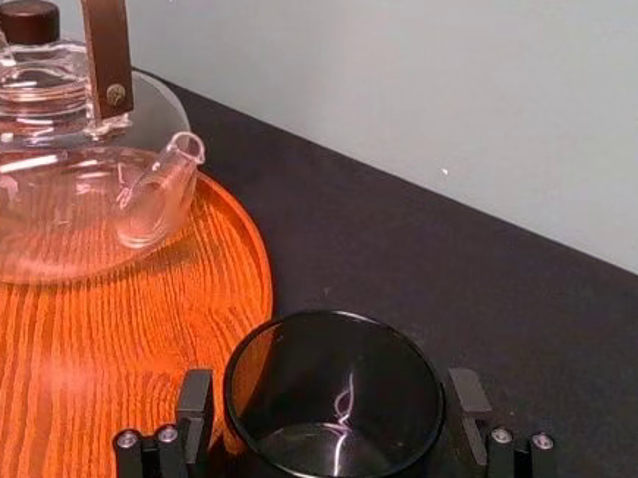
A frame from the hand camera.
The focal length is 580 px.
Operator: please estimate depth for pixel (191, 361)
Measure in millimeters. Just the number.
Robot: 245
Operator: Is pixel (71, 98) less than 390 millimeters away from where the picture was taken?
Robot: yes
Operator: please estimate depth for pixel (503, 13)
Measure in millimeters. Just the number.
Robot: 332
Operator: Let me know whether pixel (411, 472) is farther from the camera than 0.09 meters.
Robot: yes
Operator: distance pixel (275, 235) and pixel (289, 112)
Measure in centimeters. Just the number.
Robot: 16.4
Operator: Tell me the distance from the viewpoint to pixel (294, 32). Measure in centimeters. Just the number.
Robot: 43.3
